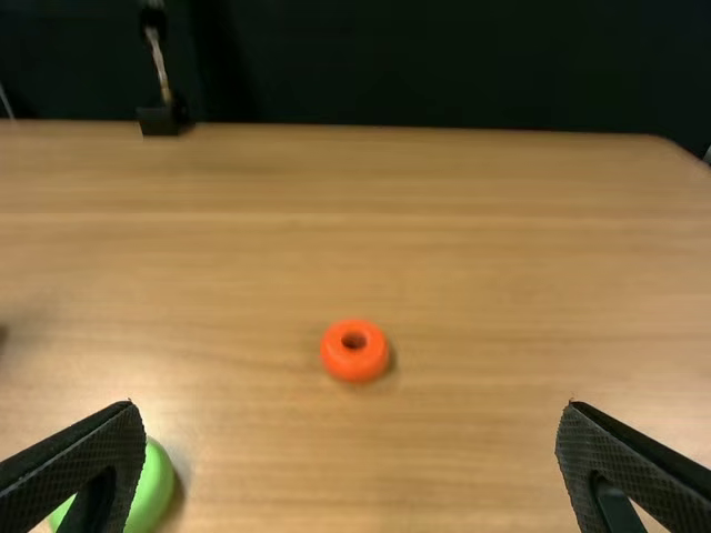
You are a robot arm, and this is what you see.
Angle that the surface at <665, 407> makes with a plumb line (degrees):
90
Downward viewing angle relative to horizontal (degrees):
39
